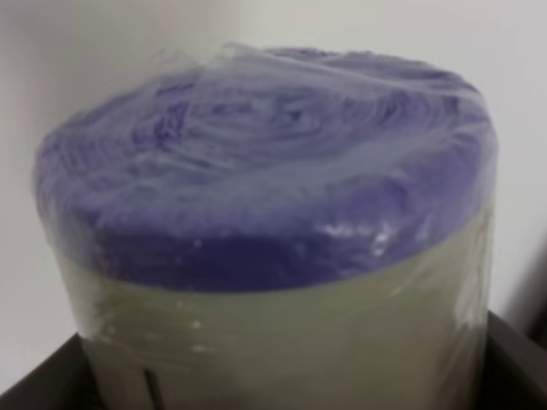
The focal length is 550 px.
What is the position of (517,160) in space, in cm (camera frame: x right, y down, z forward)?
(11.0, -2.0, 25.3)

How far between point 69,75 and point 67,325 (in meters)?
0.092

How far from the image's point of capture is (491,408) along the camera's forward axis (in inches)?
3.01

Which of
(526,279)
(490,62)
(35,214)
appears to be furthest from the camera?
(526,279)

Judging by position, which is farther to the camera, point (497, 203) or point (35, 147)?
point (497, 203)

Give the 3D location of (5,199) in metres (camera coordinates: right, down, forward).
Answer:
(-0.089, -0.002, 0.186)

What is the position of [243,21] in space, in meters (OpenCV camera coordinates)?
(-0.010, -0.063, 0.191)

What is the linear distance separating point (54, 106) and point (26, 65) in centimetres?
1.5

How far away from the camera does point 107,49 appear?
180mm

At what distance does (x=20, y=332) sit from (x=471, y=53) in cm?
20.3

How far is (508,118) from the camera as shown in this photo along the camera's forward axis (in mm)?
243

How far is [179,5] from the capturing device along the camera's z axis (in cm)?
18.2

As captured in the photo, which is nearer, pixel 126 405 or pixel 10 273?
pixel 126 405

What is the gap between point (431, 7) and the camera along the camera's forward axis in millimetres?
212

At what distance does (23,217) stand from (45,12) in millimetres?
68

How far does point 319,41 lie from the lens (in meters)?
0.202

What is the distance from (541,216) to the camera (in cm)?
26.9

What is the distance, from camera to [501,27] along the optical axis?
0.225m

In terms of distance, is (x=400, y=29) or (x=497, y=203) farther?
(x=497, y=203)

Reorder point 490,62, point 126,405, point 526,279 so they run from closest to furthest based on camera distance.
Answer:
point 126,405
point 490,62
point 526,279

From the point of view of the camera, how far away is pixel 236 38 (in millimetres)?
192

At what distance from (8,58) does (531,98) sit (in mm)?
206

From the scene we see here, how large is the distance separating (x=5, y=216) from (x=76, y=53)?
6.0 cm
